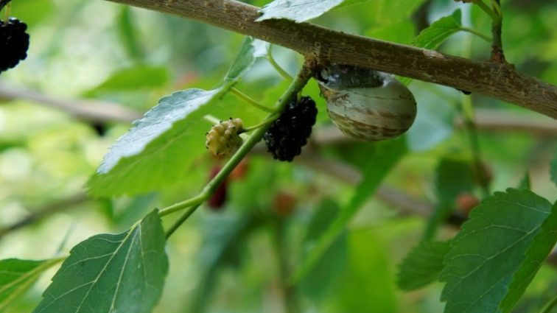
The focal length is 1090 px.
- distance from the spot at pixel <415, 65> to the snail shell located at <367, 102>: 1.5 centimetres
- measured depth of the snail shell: 26.2 centimetres
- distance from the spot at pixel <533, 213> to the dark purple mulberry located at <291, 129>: 6.5 centimetres
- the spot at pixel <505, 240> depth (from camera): 27.4 centimetres
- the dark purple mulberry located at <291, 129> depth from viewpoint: 27.2 centimetres
